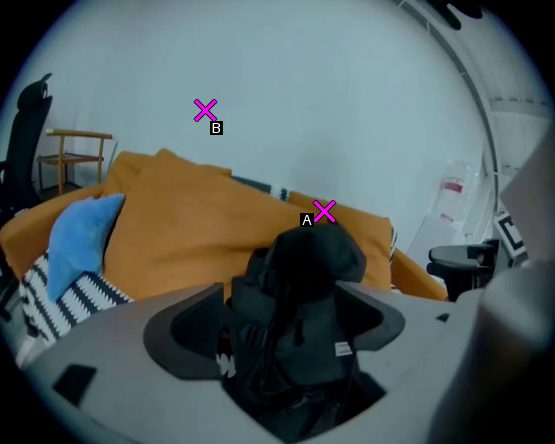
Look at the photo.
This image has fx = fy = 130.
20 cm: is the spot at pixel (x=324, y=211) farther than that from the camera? Yes
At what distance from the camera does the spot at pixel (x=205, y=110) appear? 39.4 cm
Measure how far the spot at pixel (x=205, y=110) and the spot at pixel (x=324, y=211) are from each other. 62.0 cm
